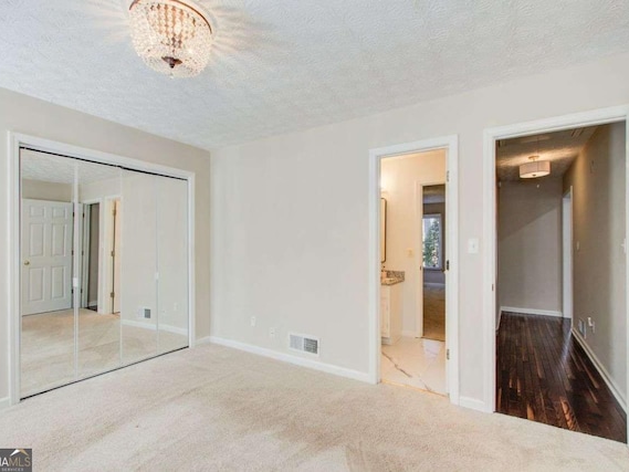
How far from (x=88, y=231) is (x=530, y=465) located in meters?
3.90

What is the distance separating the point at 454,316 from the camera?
2694mm

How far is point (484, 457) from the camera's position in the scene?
2.01 m

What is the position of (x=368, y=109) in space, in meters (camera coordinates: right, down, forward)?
(0.48, -1.13, 3.01)

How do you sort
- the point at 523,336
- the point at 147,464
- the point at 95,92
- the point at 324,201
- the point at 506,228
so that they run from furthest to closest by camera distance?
the point at 506,228 → the point at 523,336 → the point at 324,201 → the point at 95,92 → the point at 147,464

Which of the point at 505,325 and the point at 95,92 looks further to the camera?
the point at 505,325

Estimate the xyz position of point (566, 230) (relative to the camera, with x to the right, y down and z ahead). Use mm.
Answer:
(4447, -98, 5946)

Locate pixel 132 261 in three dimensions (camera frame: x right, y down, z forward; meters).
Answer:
(-1.96, 0.27, 3.63)

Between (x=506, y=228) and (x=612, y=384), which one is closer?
(x=612, y=384)

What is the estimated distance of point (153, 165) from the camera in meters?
3.68

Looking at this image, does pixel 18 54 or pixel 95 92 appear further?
pixel 95 92

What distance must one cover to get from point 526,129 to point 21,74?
3.63 meters

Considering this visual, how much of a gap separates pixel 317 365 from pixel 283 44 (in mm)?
2839

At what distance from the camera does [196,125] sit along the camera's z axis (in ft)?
11.1

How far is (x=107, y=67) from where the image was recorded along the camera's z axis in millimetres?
2281

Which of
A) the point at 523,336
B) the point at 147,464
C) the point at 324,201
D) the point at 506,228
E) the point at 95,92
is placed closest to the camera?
the point at 147,464

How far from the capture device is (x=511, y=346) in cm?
424

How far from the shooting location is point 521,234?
640cm

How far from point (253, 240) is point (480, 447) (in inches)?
112

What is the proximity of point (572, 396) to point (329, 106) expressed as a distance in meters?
3.21

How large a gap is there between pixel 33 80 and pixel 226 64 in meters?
1.48

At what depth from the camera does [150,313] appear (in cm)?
378

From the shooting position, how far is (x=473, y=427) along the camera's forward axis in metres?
2.34
